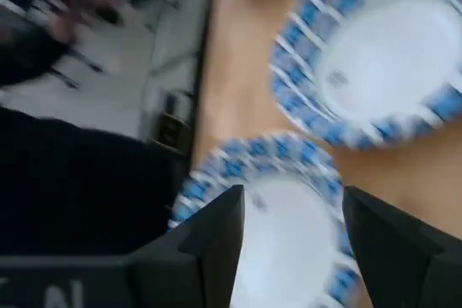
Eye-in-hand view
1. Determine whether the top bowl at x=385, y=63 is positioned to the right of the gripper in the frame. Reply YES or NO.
YES
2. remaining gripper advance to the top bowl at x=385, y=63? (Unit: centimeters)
16.2 centimetres
